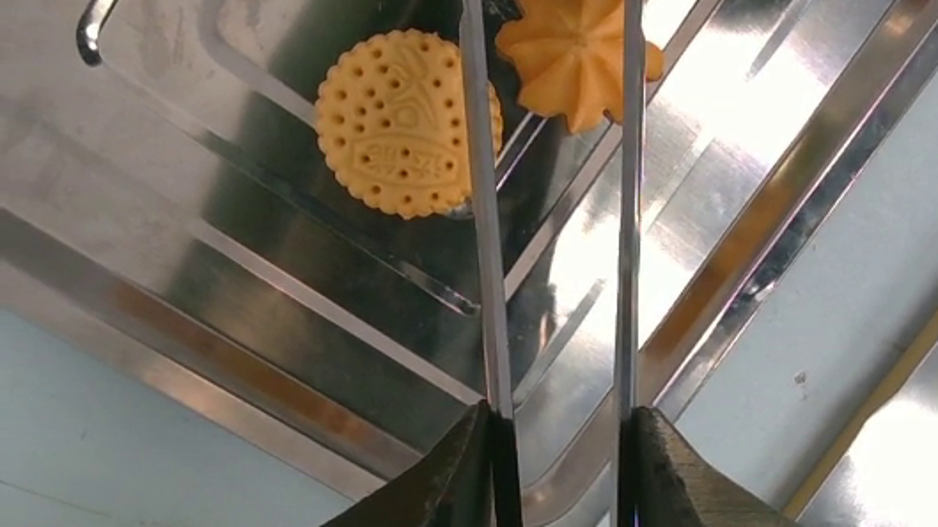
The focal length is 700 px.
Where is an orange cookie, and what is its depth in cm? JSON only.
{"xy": [392, 130], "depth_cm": 18.2}
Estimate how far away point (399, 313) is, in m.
0.21
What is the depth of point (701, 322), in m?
0.22
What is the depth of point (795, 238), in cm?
21.1
